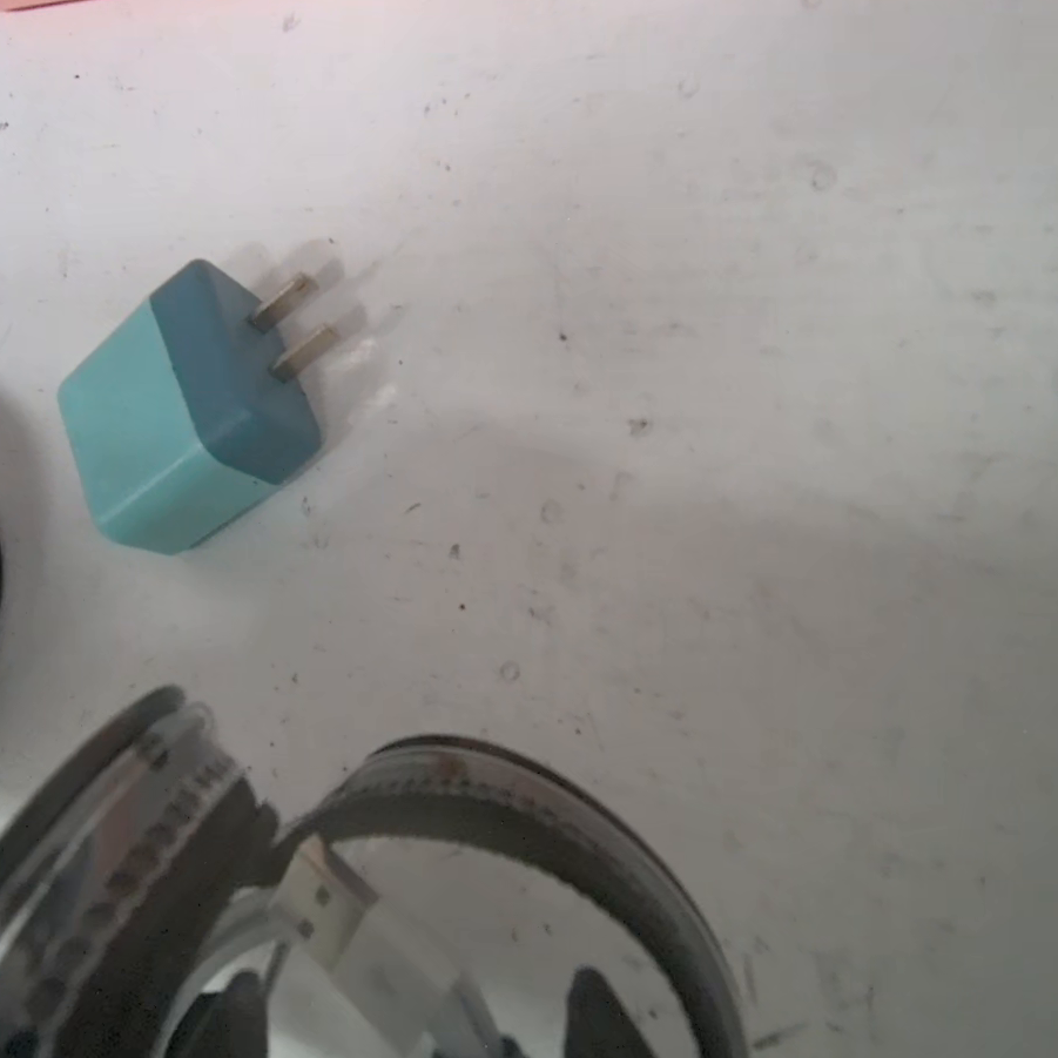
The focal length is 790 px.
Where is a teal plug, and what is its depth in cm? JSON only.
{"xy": [190, 425], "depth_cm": 15.3}
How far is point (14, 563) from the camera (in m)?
0.207
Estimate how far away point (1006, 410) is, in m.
0.122
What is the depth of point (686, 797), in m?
0.132
